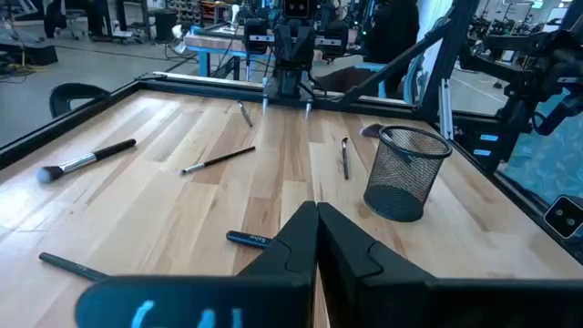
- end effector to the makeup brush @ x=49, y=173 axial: 9in
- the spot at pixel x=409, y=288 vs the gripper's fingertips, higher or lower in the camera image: lower
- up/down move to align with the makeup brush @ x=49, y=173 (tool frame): 3in down
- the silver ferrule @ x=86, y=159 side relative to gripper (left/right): left
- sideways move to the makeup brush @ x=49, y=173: 12in to the left
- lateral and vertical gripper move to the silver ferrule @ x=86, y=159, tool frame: 12in to the left, 3in down
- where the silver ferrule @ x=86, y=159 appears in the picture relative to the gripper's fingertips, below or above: above
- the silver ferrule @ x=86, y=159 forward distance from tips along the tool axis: 11in
